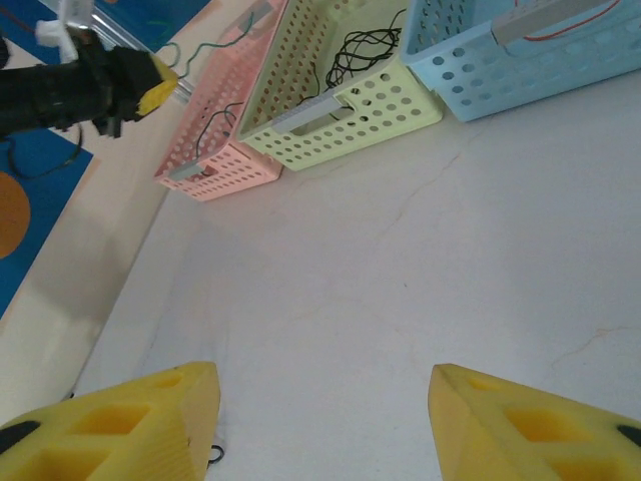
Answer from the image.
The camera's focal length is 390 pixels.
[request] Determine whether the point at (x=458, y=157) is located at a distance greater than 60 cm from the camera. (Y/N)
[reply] N
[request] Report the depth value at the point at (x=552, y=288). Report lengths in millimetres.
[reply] 222 mm
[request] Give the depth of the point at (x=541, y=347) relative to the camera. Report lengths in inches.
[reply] 8.4 in
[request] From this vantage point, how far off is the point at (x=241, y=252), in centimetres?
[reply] 47.1 cm
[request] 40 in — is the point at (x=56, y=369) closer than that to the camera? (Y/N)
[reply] Y
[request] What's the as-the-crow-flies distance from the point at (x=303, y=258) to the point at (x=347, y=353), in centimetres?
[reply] 11.6 cm
